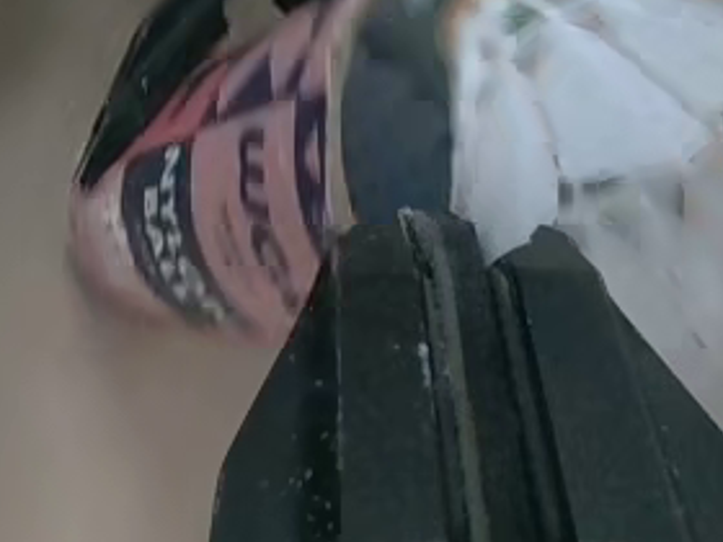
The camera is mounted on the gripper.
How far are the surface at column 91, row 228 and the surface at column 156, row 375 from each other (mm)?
Approx. 47 mm

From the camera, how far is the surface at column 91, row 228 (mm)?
Approx. 225 mm

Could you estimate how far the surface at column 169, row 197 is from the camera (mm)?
Approx. 179 mm

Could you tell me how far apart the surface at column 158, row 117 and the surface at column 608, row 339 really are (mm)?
Approx. 151 mm

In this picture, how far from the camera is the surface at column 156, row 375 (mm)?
Approx. 256 mm

